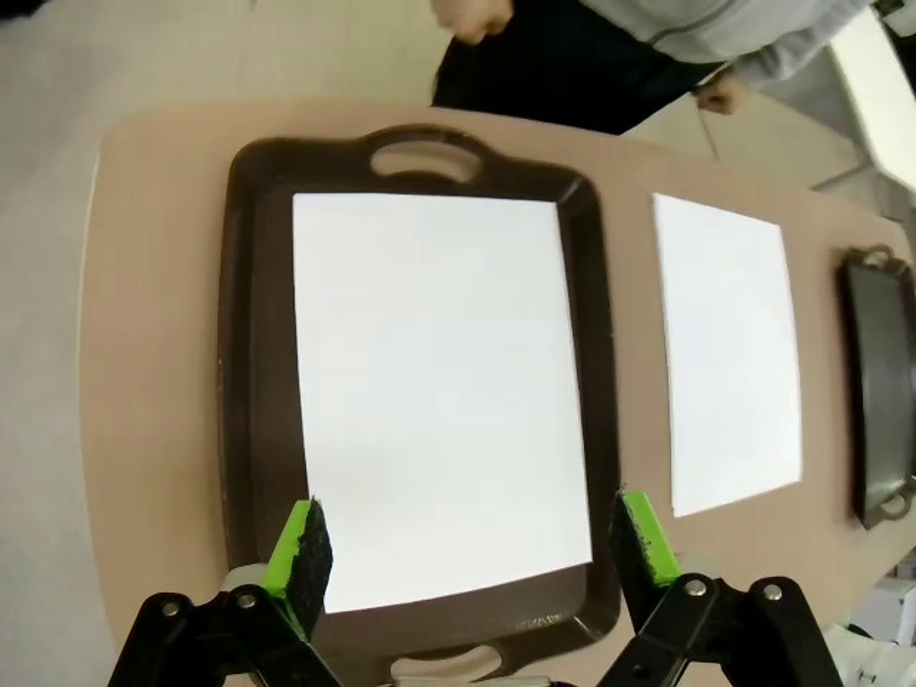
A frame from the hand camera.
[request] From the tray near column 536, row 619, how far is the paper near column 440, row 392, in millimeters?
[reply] 199 mm
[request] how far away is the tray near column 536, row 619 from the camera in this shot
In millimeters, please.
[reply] 371 mm
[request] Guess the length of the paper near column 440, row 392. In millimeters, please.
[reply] 298 mm
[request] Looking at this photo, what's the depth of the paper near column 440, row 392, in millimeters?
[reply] 367 mm
